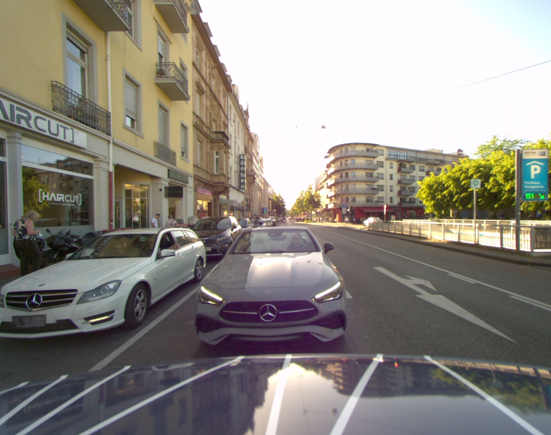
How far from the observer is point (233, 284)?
3321 millimetres

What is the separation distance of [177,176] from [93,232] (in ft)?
23.6

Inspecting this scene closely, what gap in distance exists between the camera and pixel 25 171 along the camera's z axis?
7500 millimetres

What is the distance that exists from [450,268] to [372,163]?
5777 cm

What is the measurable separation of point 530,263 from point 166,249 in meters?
11.3

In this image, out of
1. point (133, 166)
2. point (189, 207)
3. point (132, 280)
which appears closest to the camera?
point (132, 280)

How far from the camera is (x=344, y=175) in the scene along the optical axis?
202 feet

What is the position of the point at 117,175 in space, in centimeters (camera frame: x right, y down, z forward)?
(-777, -205, 1377)

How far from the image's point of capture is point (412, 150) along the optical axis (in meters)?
65.6

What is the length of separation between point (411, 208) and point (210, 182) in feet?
192

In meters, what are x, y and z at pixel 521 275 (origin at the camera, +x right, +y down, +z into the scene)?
(7.17, 1.68, 7.41)

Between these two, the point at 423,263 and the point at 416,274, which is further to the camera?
the point at 423,263

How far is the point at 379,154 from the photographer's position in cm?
6030

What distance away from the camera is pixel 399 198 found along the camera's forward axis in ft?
211

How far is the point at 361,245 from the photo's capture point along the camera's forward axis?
14975 millimetres

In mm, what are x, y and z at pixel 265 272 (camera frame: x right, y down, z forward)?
(-129, 746, 3637)

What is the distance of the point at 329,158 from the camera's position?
68.8 meters

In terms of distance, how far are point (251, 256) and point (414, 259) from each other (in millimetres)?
7427

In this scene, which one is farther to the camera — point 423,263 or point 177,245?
point 423,263

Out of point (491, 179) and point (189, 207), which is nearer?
point (189, 207)

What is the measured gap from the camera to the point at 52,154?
8.33 meters

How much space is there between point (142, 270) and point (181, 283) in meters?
1.40

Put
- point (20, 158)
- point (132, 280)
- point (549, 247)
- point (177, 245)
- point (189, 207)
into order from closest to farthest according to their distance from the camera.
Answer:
point (132, 280), point (177, 245), point (20, 158), point (549, 247), point (189, 207)
